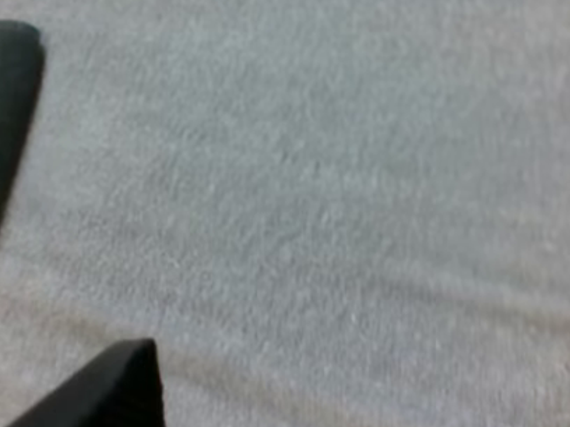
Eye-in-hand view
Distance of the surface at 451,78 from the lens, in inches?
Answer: 17in
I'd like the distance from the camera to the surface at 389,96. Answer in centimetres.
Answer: 46cm
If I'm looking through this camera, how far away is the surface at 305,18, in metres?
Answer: 0.50m
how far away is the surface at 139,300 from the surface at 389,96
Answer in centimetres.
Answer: 18cm
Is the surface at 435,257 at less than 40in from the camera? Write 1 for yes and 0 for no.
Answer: 1
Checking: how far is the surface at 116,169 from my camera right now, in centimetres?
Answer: 54cm
